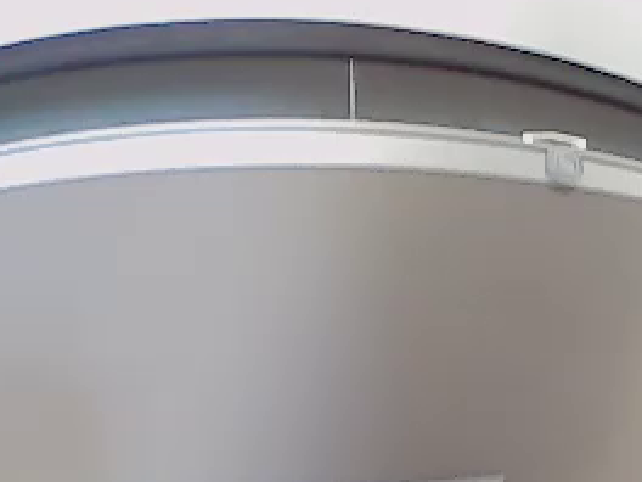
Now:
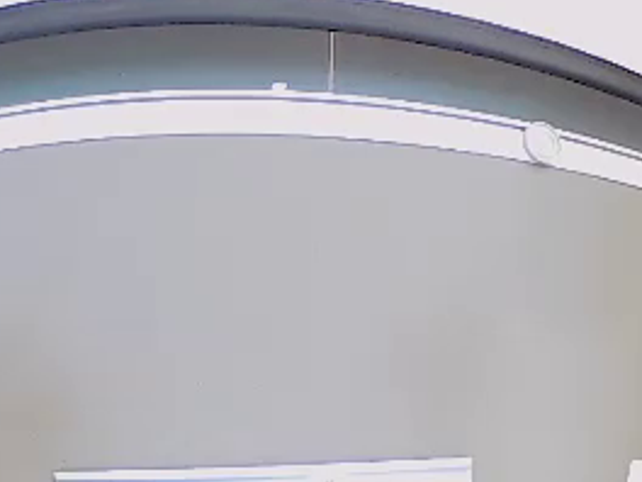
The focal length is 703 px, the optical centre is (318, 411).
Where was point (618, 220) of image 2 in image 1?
[639, 236]
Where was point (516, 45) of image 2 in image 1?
[533, 64]
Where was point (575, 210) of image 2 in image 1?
[596, 229]
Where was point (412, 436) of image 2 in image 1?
[443, 459]
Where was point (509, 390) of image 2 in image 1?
[537, 410]
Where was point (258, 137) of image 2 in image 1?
[283, 167]
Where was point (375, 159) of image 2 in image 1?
[399, 186]
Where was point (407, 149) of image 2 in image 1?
[430, 175]
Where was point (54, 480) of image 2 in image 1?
out of view
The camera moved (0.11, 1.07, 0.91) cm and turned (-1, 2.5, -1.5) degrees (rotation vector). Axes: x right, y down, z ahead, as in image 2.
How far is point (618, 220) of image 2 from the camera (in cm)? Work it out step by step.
Match in image 1: (639, 236)
Lens distortion: too large to triangulate
Estimated depth ≈ 49.8 cm
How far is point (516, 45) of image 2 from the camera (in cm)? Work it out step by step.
Match in image 1: (533, 64)
Lens distortion: too large to triangulate
Estimated depth ≈ 43.5 cm
